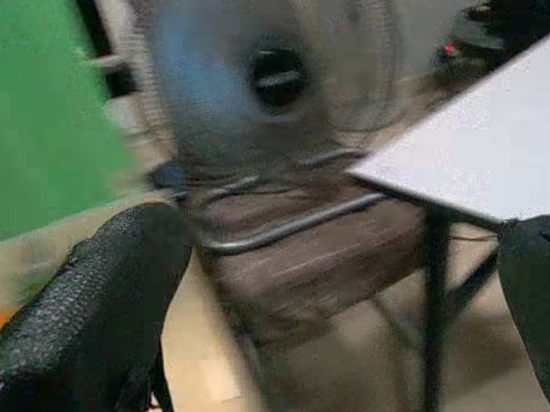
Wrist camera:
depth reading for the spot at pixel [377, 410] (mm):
996
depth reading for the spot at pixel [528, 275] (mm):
86
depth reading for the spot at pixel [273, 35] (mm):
811
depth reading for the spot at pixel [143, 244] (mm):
82
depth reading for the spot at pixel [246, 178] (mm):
924
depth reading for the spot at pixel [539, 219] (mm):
91
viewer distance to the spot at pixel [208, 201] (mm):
925
